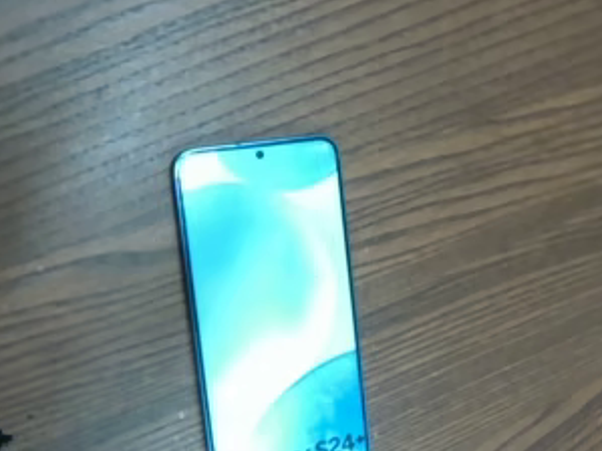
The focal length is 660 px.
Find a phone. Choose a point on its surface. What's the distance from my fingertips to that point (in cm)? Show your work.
Where the fingertips would meet: pixel (308, 418), depth: about 9.5 cm
Phone: pixel (258, 188), depth: about 28.6 cm
Ahead = object depth - fingertip depth = 28.6 - 9.5 = 19.1 cm
Right of the fingertips: about -2.4 cm
Down from the fingertips: about -3.3 cm
Distance = sqrt(ahead^2 + right^2 + down^2) = sqrt(19.1^2 + (-2.4)^2 + (-3.3)^2) = 19.5 cm
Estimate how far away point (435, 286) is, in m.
0.333
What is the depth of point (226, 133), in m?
0.289
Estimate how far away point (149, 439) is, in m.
0.281
